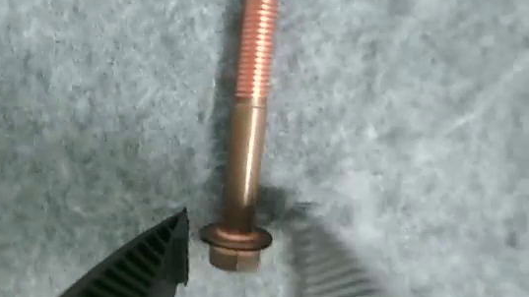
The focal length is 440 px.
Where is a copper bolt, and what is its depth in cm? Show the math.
Location: (245, 128)
Opposite edges: (235, 271), (241, 14)
Span in the image = sqrt((241 - 235)^2 + (271 - 14)^2) = 257 px
True span ≈ 7.0 cm
Distance from the camera = focal length * true span / span in the image = 440 * 7.0 / 257 = 12.0 cm
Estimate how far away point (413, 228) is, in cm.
12.6
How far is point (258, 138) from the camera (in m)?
0.120
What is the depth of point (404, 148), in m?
0.121
